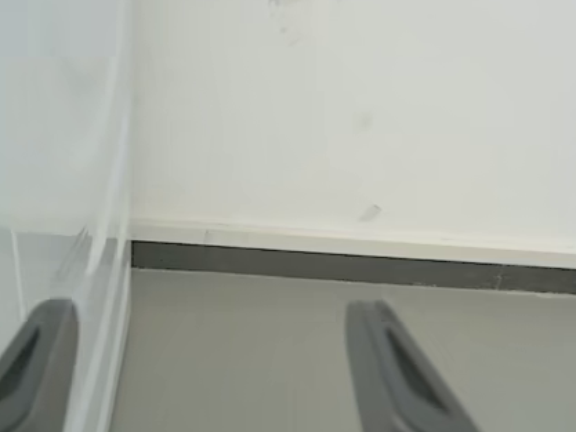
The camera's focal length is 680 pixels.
Is the spot at (430,260) nearer than 40 cm to the camera or not?
Answer: No
From this vantage point, how far off is the spot at (37,365) (cm)? Round it.
Answer: About 9 cm
Estimate how far from the lens the spot at (492,195) is. Report lengths in cm. Round it.
Answer: About 93 cm
Check whether the distance from the camera to the spot at (474,227) exceeds 150 cm.
Answer: No
